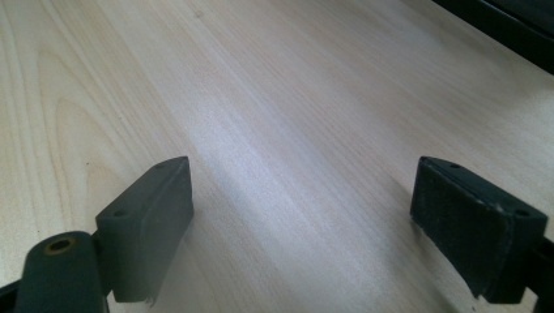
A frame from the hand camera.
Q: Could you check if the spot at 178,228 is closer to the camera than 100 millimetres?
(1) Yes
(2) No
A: 1
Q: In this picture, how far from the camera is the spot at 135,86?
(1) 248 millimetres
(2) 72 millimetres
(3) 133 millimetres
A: 3
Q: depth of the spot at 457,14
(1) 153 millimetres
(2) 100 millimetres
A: 1
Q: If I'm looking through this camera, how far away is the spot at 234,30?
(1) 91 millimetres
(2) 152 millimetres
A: 2
